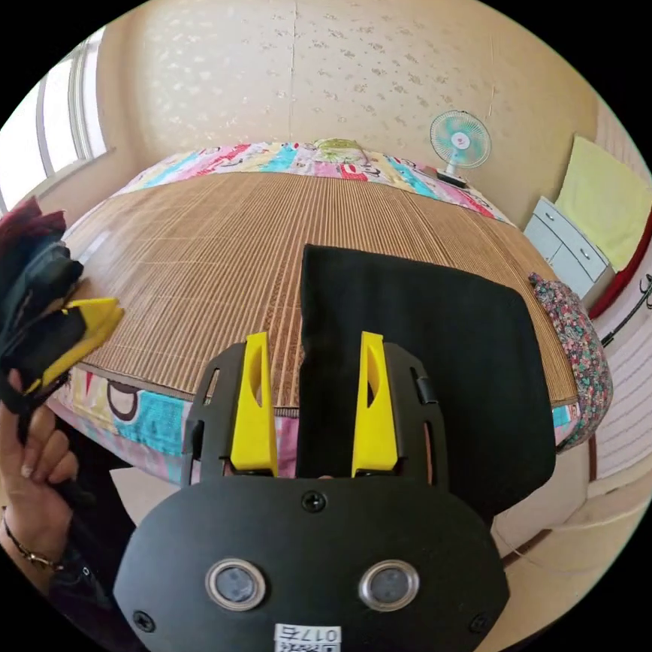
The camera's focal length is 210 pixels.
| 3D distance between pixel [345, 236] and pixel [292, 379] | 39 cm |
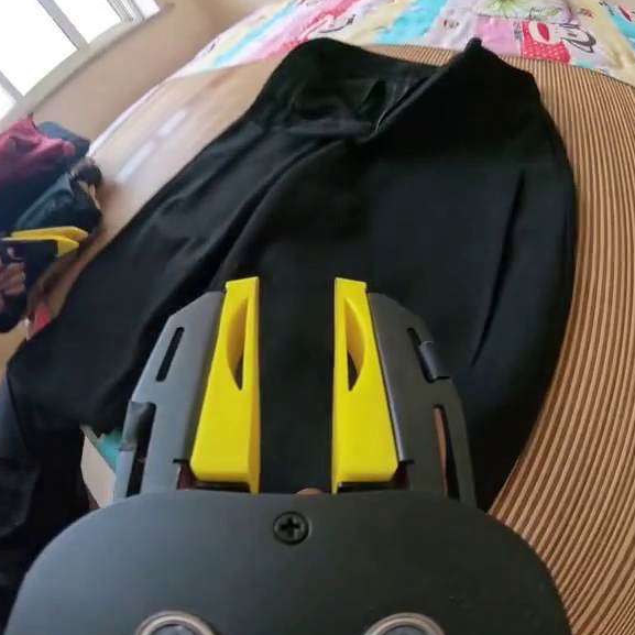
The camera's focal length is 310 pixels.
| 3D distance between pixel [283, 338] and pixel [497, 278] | 22 cm |
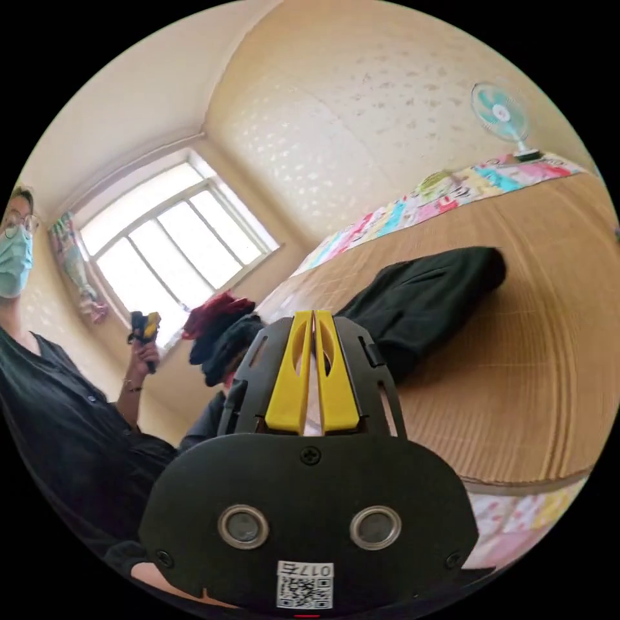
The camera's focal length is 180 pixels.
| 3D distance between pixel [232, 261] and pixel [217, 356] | 205 cm |
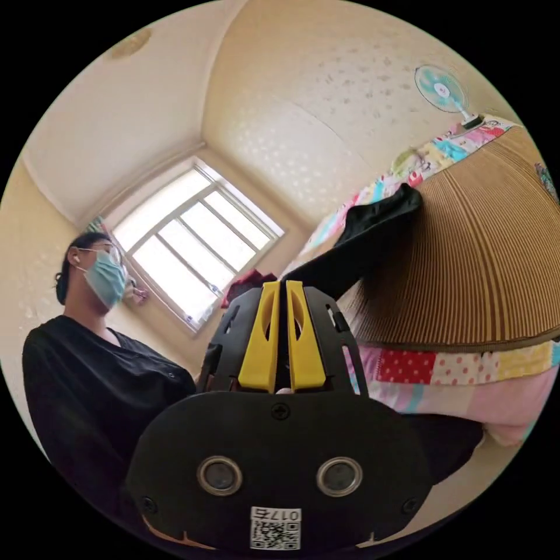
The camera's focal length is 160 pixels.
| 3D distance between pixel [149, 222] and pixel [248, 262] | 202 cm |
